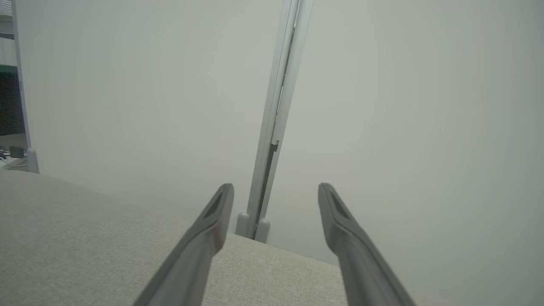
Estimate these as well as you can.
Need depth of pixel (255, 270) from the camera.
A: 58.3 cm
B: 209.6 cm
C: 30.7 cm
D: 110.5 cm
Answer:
C
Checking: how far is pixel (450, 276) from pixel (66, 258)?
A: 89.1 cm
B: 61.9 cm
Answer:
A
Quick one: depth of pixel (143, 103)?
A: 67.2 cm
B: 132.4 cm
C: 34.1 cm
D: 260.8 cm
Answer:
A
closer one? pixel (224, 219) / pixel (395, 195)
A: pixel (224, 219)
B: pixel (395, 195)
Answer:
A
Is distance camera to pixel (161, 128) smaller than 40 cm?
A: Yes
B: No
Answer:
B
